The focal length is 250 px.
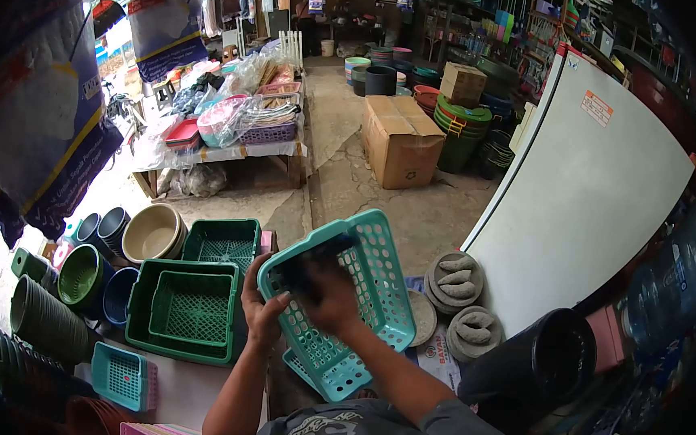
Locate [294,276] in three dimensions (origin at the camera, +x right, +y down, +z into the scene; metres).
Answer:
(-0.089, 0.099, 0.401)

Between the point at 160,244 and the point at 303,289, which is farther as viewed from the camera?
the point at 160,244

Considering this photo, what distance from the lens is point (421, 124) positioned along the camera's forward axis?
1.708 metres

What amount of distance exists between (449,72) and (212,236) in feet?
6.515

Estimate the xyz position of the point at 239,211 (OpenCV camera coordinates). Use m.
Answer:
(-0.825, -0.047, 1.773)

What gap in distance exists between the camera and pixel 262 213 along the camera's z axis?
177.7 centimetres

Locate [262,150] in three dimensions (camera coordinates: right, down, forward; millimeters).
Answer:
(-581, -460, 1592)

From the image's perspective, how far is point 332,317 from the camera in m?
0.354

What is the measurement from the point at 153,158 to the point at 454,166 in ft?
8.268

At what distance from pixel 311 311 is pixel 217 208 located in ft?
5.503

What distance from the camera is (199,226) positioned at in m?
1.008

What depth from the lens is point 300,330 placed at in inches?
16.48

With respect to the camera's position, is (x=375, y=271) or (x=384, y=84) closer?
(x=375, y=271)

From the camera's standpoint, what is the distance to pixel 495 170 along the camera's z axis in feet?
6.658

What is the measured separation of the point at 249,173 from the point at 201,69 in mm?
1586

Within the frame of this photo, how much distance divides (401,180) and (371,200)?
0.291 m

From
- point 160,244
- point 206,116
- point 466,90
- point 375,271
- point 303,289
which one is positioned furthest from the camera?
point 466,90

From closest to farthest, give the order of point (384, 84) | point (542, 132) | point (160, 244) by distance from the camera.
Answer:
point (542, 132)
point (160, 244)
point (384, 84)

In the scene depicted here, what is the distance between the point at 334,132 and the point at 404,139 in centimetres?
105.2

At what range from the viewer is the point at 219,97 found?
1.778 meters

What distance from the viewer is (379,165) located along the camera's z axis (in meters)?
1.889

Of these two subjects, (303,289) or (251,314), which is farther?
(303,289)

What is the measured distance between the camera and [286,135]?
5.181 feet
